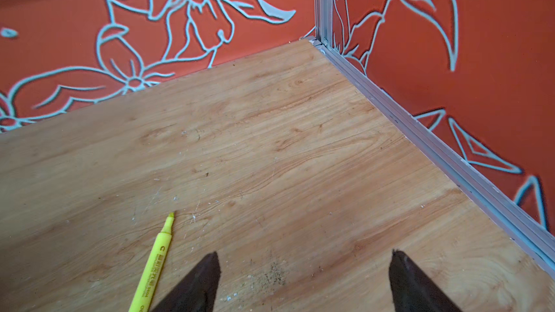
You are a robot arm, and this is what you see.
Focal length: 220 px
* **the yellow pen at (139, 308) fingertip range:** 21.6 cm.
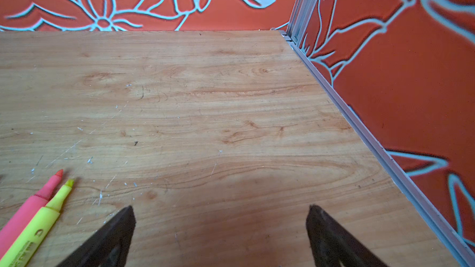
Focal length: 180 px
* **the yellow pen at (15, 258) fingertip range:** 15.8 cm.
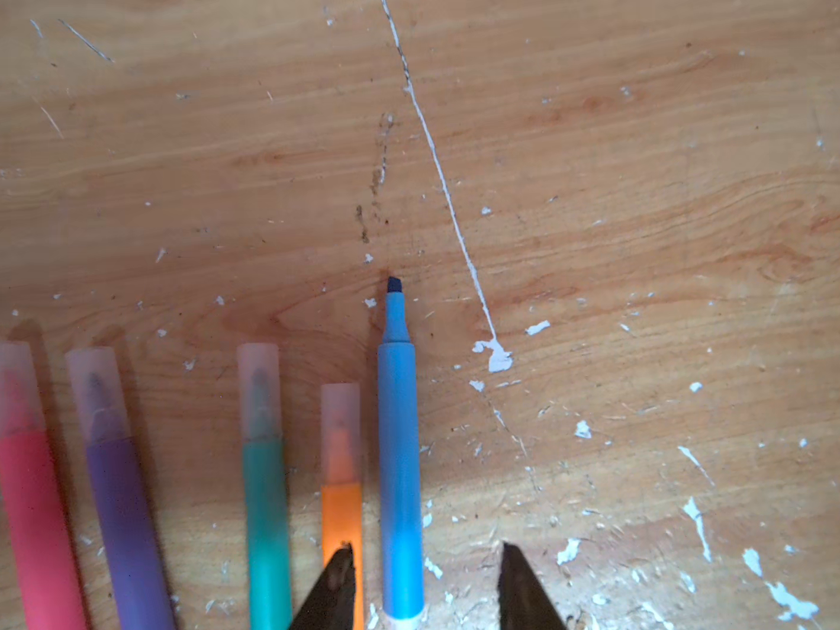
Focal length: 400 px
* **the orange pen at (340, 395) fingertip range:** 7.9 cm.
